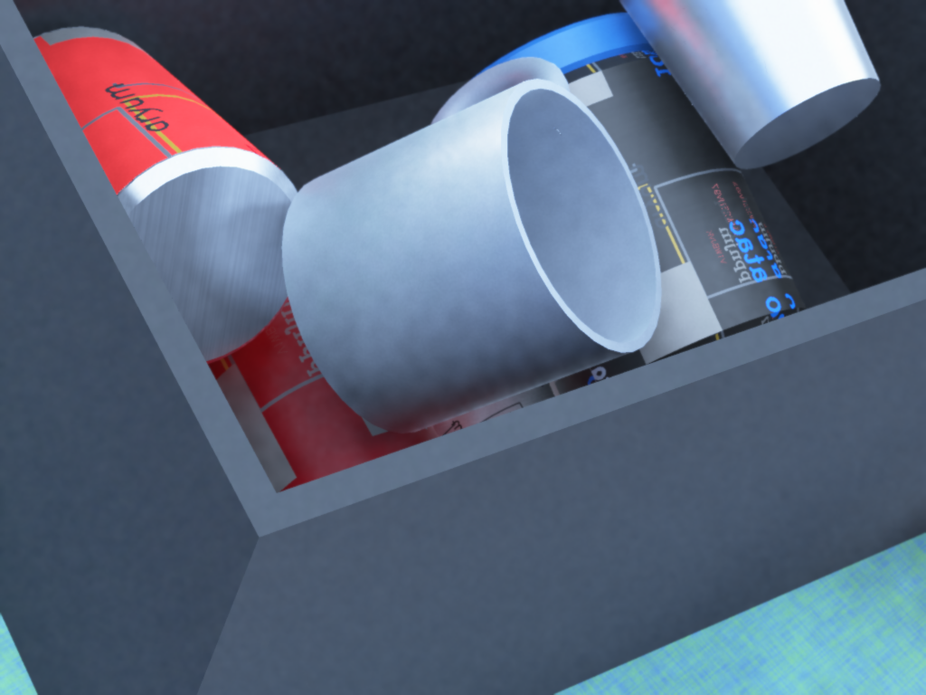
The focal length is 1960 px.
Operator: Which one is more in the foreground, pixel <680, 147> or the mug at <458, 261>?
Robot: Should be the mug at <458, 261>.
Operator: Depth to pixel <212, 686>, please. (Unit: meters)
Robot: I'd estimate 0.486m.
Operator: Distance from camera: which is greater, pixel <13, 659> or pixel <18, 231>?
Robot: It's pixel <13, 659>.
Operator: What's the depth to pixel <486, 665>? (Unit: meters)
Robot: Around 0.597m.
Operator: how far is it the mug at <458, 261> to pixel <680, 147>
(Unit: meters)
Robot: 0.119m or so.
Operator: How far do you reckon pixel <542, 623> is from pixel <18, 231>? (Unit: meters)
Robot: Just about 0.197m.
